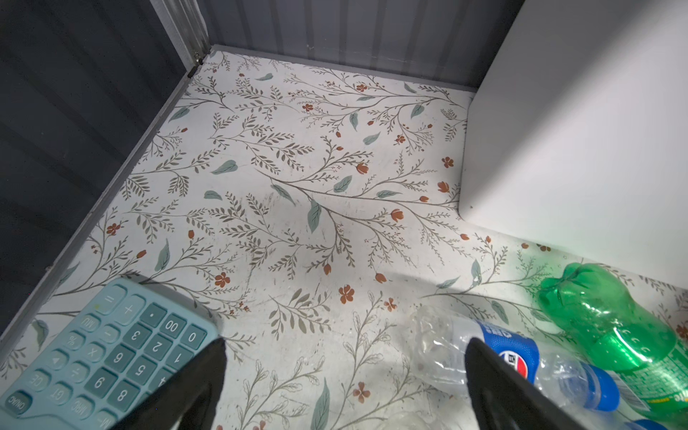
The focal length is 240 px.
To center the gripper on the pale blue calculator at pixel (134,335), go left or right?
left
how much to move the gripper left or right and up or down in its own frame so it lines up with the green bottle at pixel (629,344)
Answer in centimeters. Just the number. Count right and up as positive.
(+22.6, -8.2)
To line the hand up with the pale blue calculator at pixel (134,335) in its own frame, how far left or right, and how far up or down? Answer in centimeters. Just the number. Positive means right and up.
(-17.7, -9.0)
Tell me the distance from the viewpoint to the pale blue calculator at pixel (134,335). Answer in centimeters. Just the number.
20.6
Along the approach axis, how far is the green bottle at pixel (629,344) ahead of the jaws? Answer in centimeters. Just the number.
6.3
